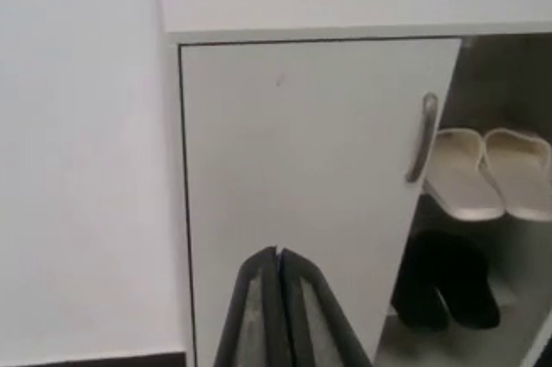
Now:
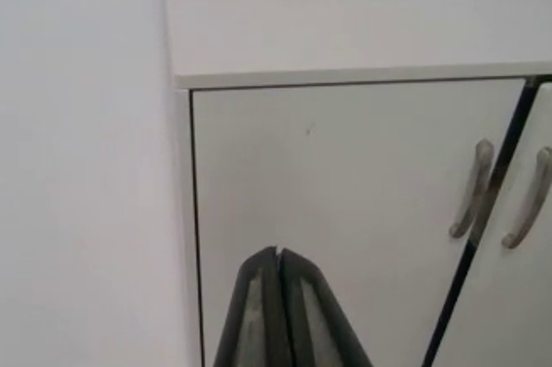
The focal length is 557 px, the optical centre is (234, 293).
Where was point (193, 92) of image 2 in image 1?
[182, 47]
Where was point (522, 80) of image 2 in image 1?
[459, 39]
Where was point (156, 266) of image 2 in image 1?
[151, 231]
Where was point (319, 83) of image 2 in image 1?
[286, 41]
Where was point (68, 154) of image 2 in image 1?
[71, 124]
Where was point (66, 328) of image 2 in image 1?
[68, 291]
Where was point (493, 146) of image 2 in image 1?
[438, 99]
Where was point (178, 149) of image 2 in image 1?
[170, 97]
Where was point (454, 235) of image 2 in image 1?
[409, 180]
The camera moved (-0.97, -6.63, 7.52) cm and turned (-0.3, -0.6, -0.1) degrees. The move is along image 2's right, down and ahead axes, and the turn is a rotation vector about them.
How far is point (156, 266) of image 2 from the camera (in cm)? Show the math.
In image 1: (151, 231)
Lens distortion: small
Corrected for the turn = (151, 231) rotated by (0.3, 0.6, 0.1) degrees = (157, 228)
Disparity in y = 228 - 266 = -38 px
Pixels from centre = 228 - 293 = -65 px
Depth = (focal length * move down - pixels from centre * move ahead) / disparity = (557 * (-6.63) - (-65) * 7.52) / (-38) = (-3692.91 - (-488.8)) / (-38) = -3204.11 / (-38) = 84.3 cm
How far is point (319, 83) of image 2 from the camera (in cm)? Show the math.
In image 1: (286, 41)
Lens distortion: small
Corrected for the turn = (286, 41) rotated by (0.3, 0.6, 0.1) degrees = (292, 37)
Disparity in y = 37 - 83 = -46 px
Pixels from centre = 37 - 293 = -256 px
Depth = (focal length * move down - pixels from centre * move ahead) / disparity = (557 * (-6.63) - (-256) * 7.52) / (-46) = (-3692.91 - (-1925.12)) / (-46) = -1767.79 / (-46) = 38.4 cm
